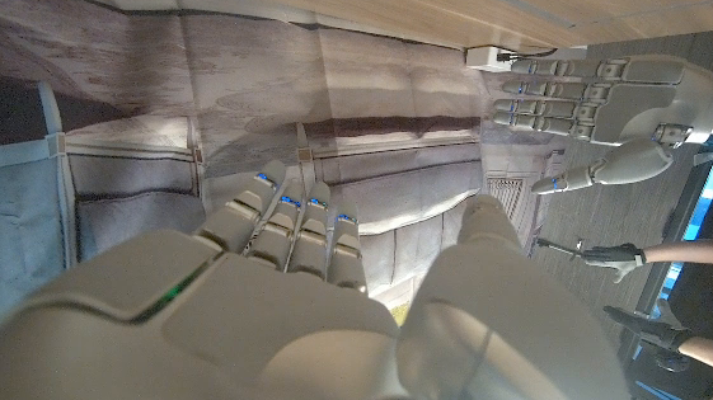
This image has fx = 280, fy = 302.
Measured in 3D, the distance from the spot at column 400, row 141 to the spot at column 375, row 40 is 20.6 cm.
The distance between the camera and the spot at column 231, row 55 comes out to 47.4 cm.
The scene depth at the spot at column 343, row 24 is 56.8 cm.
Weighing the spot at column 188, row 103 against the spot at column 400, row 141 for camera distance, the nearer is the spot at column 188, row 103.
